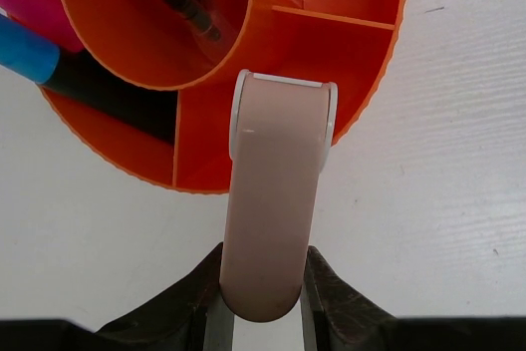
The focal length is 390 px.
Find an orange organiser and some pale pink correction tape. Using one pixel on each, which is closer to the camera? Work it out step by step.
Orange organiser: at (321, 23), depth ≈ 13.6 cm
Pale pink correction tape: at (281, 128), depth ≈ 9.7 cm
Comparison: 9.7 < 13.6
Answer: pale pink correction tape
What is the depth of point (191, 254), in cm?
28.7
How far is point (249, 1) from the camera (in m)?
0.111
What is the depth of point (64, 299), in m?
0.328
